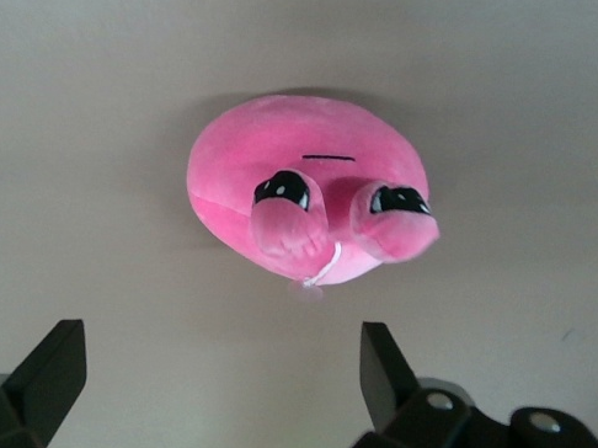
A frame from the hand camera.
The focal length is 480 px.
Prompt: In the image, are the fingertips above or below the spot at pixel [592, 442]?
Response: above

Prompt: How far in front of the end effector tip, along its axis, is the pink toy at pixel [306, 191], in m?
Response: around 0.123 metres

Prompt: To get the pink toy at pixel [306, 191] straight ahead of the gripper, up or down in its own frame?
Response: up

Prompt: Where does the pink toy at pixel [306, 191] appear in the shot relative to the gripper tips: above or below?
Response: above

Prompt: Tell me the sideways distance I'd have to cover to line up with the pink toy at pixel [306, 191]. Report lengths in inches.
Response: right 1.7 inches

